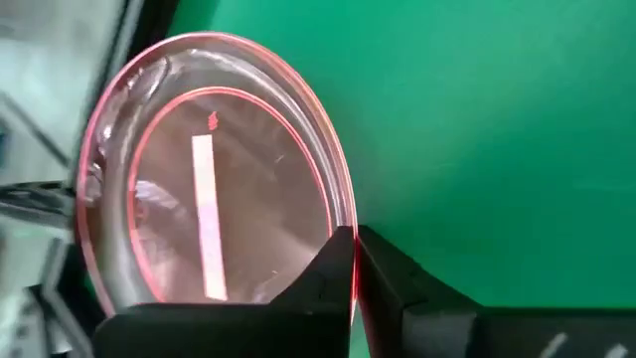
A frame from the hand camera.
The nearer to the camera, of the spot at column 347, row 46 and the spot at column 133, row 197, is the spot at column 347, row 46.
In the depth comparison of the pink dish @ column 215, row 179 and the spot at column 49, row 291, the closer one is the pink dish @ column 215, row 179.
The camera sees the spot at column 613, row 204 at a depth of nine centimetres.
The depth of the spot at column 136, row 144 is sixteen centimetres.
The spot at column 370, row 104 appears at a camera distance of twelve centimetres.
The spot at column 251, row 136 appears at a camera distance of thirteen centimetres.
